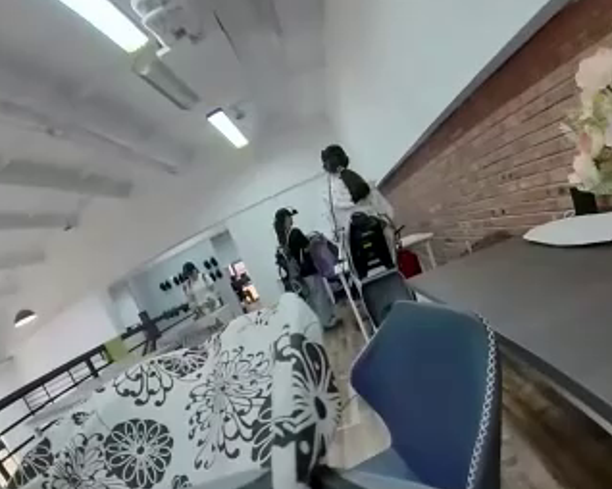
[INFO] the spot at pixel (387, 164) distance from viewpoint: 115in
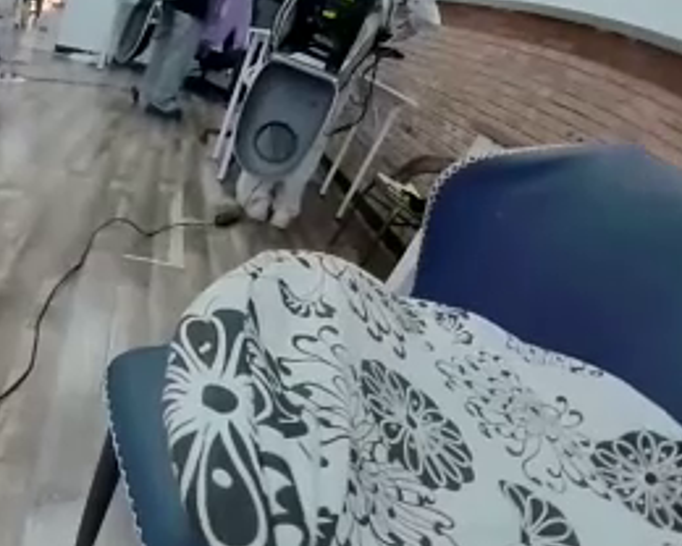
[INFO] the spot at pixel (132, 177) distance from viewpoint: 63in
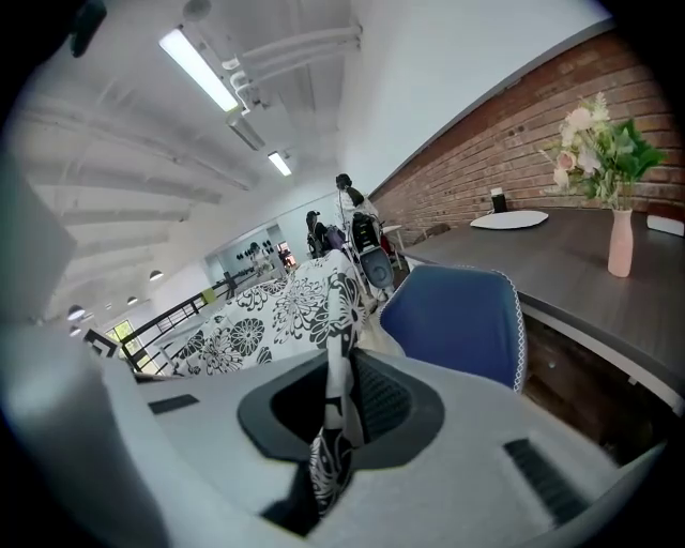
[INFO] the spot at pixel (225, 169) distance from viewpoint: 112in
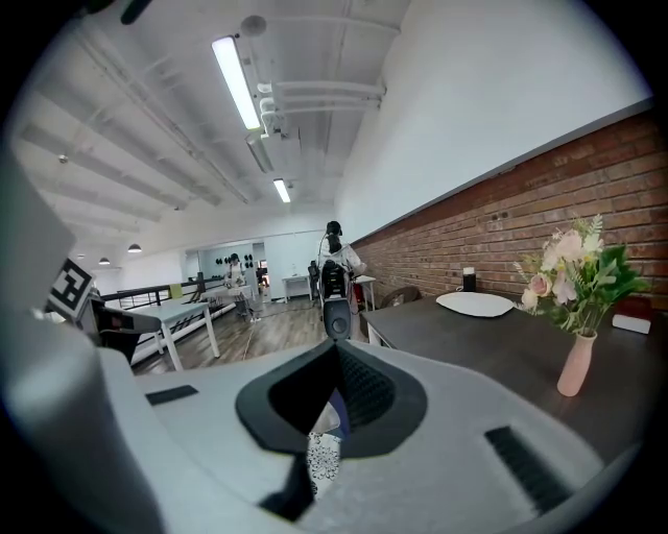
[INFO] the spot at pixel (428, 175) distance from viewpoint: 39in
